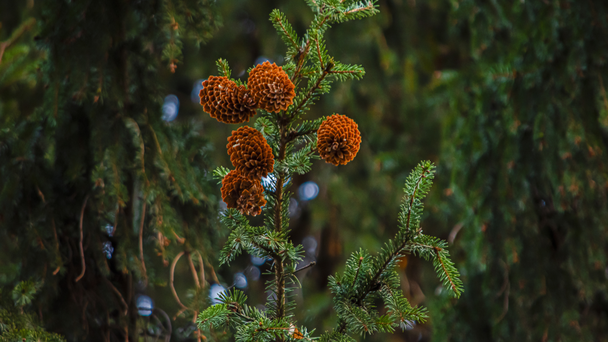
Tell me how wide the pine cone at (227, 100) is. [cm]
5 cm.
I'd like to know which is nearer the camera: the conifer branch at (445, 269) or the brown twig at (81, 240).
The conifer branch.
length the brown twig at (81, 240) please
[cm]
13 cm.
